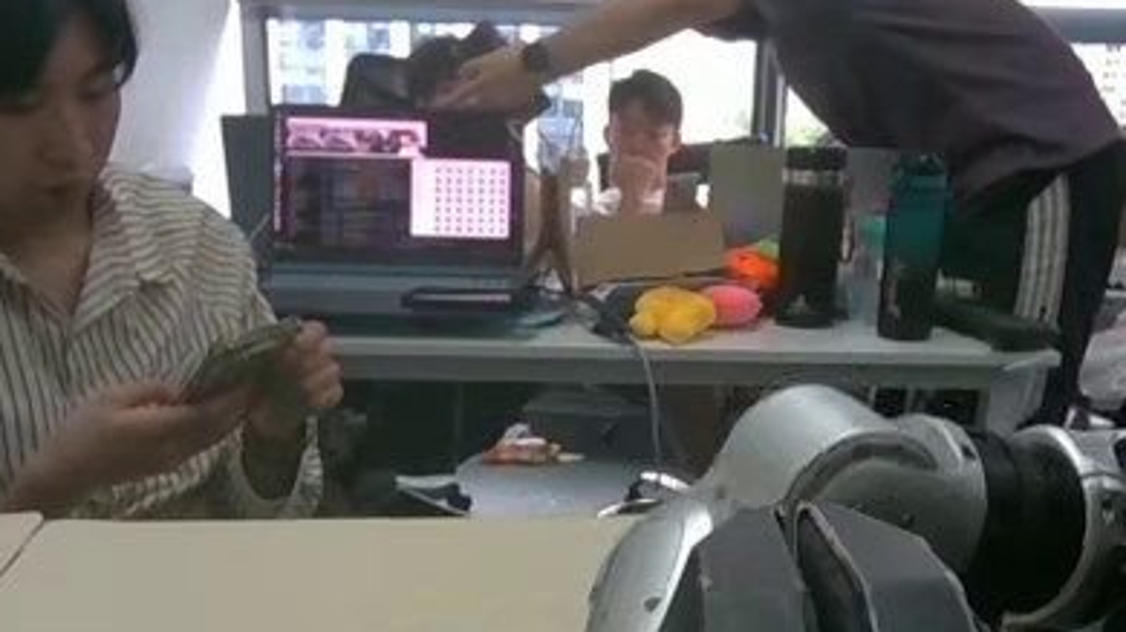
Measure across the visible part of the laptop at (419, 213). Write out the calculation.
Actual size ~ 31.7 cm
Opposite edges: (275, 213), (524, 213)
Apparent size = 524 - 275 = 249 px
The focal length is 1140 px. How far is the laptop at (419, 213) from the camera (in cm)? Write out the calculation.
Distance from the camera = focal length * actual size / apparent size = 1140 * 31.7 / 249 = 145.1 cm
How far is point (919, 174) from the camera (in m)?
1.26
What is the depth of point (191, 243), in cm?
107.9
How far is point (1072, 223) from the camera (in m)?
1.35
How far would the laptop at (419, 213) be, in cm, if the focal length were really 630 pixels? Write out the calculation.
Distance from the camera = focal length * actual size / apparent size = 630 * 31.7 / 249 = 80.2 cm
